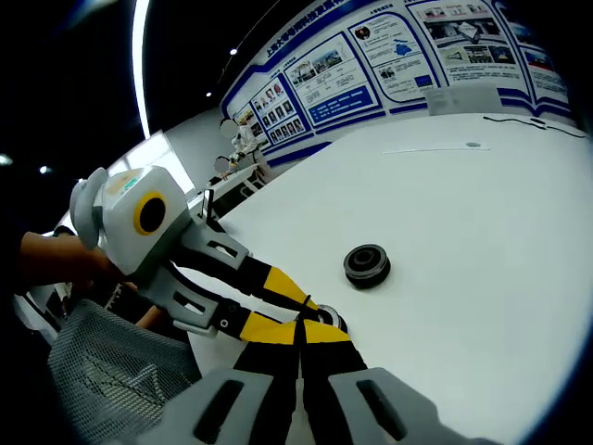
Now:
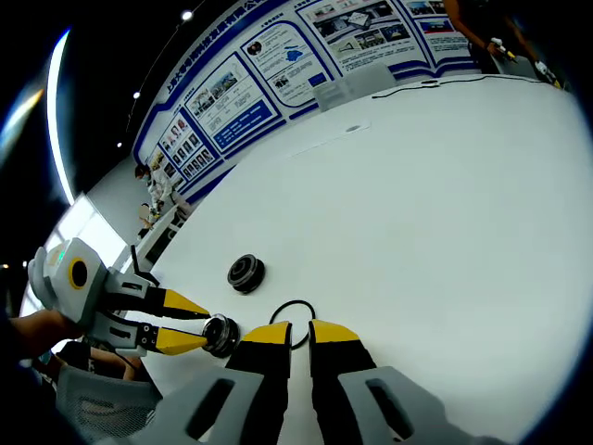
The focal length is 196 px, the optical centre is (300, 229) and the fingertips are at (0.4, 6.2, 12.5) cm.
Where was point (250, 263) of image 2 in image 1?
[380, 258]
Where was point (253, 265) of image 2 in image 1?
[383, 261]
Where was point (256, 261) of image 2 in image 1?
[385, 258]
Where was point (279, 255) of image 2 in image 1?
[406, 257]
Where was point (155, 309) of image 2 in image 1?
[248, 286]
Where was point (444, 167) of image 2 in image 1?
out of view
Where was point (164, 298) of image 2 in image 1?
[266, 276]
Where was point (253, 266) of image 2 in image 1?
[383, 262]
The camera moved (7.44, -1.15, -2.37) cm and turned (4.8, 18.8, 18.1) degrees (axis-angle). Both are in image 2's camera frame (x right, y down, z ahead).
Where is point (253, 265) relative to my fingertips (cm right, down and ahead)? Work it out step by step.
Match in image 1: (383, 261)
Lens distortion: too large to triangulate
Estimated depth ≈ 19.7 cm
Right of the camera = (x - centre x) · depth / focal length = (253 - 300) · 19.7 / 196 = -4.7 cm
Down from the camera = (y - centre y) · depth / focal length = (265 - 229) · 19.7 / 196 = 3.6 cm
Offset = (right, down, depth) - fingertips = (-4.7, 3.6, 19.7) - (0.4, 6.2, 12.5) = (-5.1, -2.6, 7.2) cm
Between the fingers? no
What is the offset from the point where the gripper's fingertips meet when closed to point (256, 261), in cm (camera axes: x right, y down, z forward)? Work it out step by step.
Match in image 1: (385, 258)
Lens distortion: too large to triangulate
Estimated depth ≈ 20.2 cm
Right of the camera ≈ -4.7 cm
Down from the camera ≈ 3.4 cm
Offset = (right, down, depth) - fingertips = (-4.7, 3.4, 20.2) - (0.4, 6.2, 12.5) = (-5.1, -2.8, 7.7) cm
Between the fingers? no
